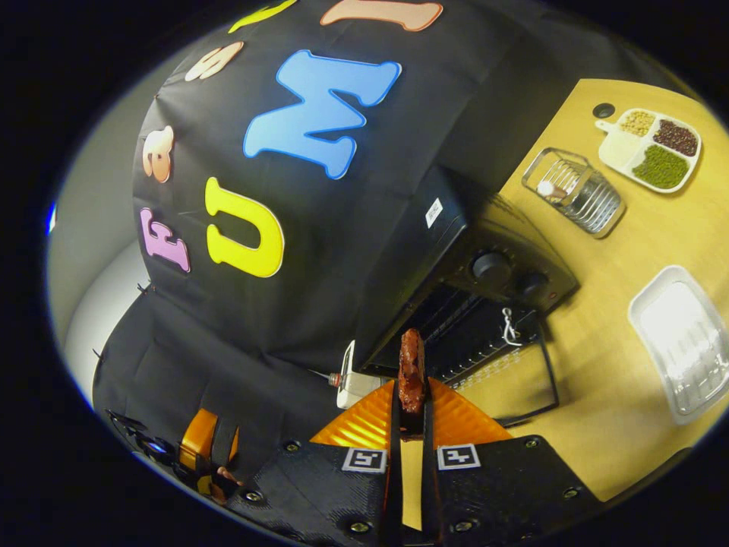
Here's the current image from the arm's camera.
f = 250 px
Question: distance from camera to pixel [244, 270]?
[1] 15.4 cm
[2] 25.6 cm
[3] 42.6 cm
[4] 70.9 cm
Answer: 4

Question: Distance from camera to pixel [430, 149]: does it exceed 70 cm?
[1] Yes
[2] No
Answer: 2

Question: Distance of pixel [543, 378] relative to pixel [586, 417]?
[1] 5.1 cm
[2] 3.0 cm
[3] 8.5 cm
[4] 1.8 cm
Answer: 3

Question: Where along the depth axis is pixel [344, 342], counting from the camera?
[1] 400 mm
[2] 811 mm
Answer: 2

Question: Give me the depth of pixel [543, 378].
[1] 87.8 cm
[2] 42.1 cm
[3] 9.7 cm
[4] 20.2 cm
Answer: 4

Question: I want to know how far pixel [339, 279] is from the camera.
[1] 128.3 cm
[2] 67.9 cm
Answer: 2

